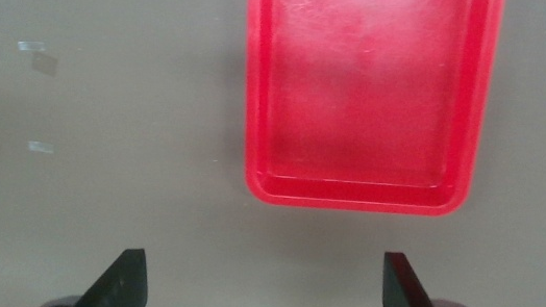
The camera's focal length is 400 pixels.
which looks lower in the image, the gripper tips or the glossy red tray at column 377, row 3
the gripper tips

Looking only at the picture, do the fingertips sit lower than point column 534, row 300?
no

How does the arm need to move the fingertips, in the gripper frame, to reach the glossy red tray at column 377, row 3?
4.1 inches right; 5.8 inches up; 11.9 inches forward

